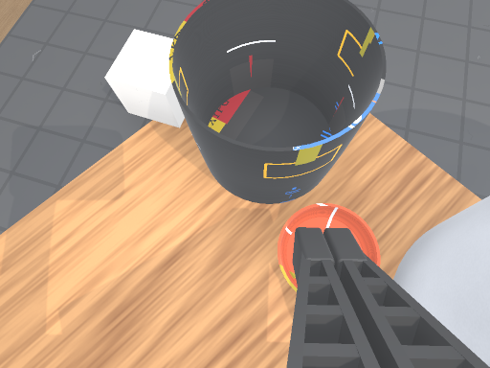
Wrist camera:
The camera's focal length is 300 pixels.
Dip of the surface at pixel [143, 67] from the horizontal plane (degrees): 0 deg
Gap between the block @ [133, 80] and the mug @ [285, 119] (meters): 0.014 m
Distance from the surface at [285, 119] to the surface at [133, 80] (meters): 0.092 m
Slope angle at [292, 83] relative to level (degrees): 86 deg
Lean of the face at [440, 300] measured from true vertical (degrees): 3 deg
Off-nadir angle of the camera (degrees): 21 deg
